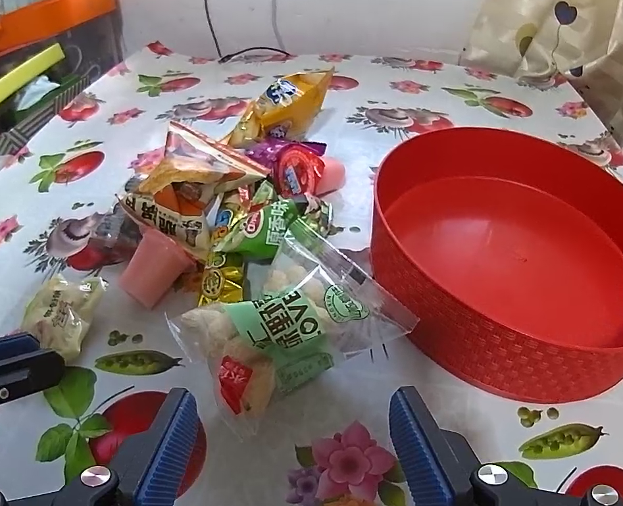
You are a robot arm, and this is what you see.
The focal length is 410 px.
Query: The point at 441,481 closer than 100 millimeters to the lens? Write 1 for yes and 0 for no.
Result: 1
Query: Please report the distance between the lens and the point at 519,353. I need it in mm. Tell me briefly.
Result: It's about 162 millimeters away.
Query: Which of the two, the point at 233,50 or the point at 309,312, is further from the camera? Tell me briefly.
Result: It's the point at 233,50.
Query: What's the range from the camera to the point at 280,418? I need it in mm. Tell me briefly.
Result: About 189 millimeters.
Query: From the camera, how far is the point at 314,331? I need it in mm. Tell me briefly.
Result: Its depth is about 173 millimeters.
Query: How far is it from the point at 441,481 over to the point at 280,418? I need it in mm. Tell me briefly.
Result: That's roughly 130 millimeters.
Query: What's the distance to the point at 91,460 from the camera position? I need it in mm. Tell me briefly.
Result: About 170 millimeters from the camera.
